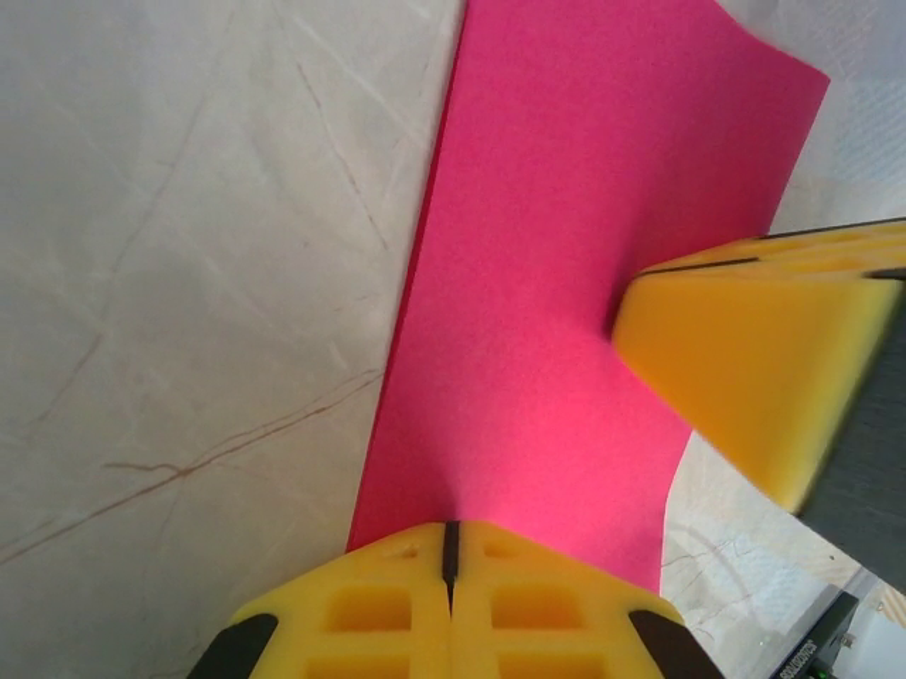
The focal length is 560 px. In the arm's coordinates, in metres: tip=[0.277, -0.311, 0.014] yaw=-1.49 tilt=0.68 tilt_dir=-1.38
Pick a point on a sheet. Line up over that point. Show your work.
Sheet: pixel (566, 283)
Where the gripper would land: (443, 545)
Gap right in the image: about 0.025 m
Gap up in the image: about 0.041 m
Image right, in the arm's axes = (cos(yaw), sin(yaw)) = (cos(-1.49), sin(-1.49)) = (0.081, -0.997)
Image up, in the arm's axes = (-sin(yaw), cos(yaw)) = (0.997, 0.081)
Move = gap right * image right + gap up * image up = 0.025 * (0.081, -0.997) + 0.041 * (0.997, 0.081) = (0.043, -0.022) m
Goal = tip + move = (0.277, -0.311) + (0.043, -0.022) = (0.320, -0.333) m
Distance to move = sqrt(0.043^2 + (-0.022)^2) = 0.048 m
Lined up to begin with (within 0.02 m)? 0.048 >= 0.02, so no
